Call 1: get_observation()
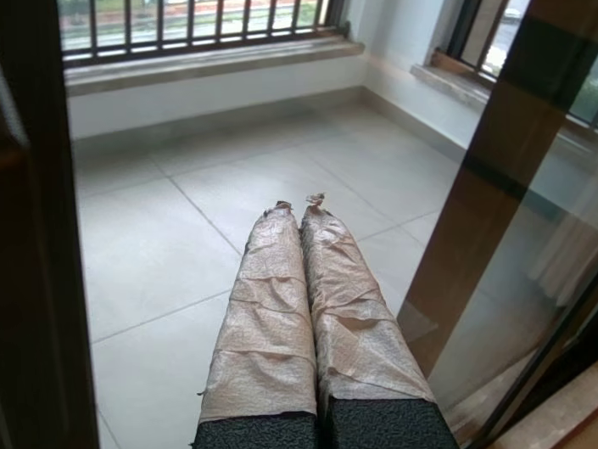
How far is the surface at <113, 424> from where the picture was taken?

Around 4.0 feet.

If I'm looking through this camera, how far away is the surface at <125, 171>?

Around 6.4 feet.

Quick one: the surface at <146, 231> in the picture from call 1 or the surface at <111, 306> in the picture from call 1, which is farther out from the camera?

The surface at <146, 231> in the picture from call 1.

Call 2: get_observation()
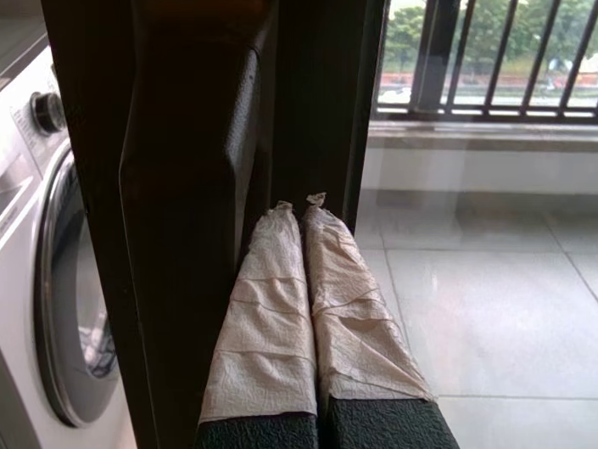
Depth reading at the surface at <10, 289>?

Around 2.1 feet.

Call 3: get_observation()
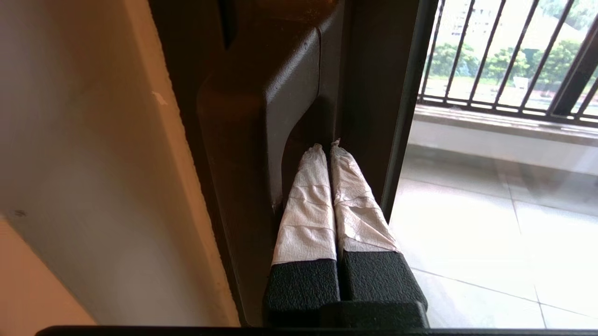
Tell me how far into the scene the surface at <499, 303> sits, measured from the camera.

Around 3.9 feet.

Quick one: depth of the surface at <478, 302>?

Around 3.9 feet.

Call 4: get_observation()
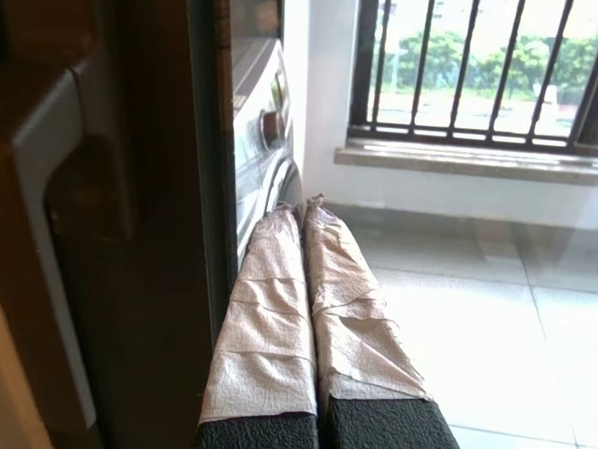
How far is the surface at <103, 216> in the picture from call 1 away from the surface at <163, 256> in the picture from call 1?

Around 0.9 feet.

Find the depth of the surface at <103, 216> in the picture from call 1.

Around 5.8 feet.

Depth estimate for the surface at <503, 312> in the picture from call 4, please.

Around 5.7 feet.

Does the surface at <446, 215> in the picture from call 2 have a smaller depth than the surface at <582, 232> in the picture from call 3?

No.

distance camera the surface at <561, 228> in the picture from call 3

Around 4.7 feet.

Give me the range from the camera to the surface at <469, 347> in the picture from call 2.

Around 5.1 feet.

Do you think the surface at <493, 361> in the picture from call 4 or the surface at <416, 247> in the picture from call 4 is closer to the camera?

The surface at <493, 361> in the picture from call 4.

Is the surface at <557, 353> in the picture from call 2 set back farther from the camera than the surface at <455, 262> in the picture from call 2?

No.

